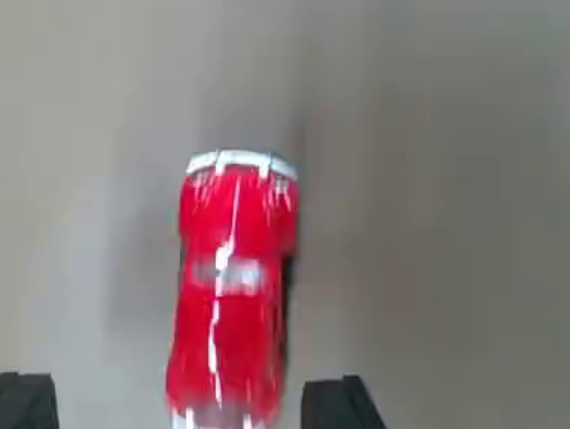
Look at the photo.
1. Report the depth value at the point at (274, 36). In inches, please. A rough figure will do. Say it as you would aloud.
Nine inches.
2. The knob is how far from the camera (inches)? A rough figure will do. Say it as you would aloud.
Not found.
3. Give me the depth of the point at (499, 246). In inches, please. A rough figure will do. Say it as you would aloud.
Ten inches.
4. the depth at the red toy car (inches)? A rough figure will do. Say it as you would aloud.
Eight inches.
